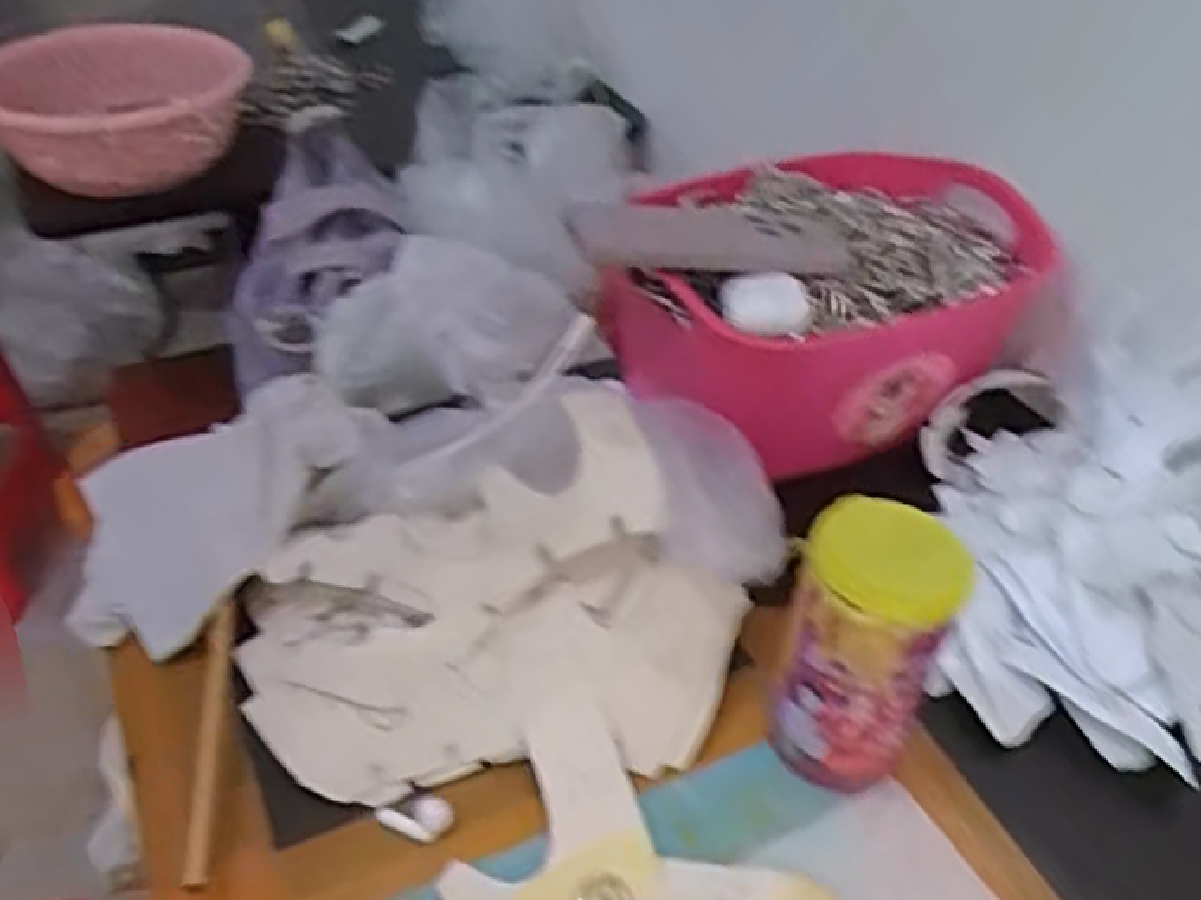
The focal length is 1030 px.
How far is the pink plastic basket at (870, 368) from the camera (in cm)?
68.2
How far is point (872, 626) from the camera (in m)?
0.427
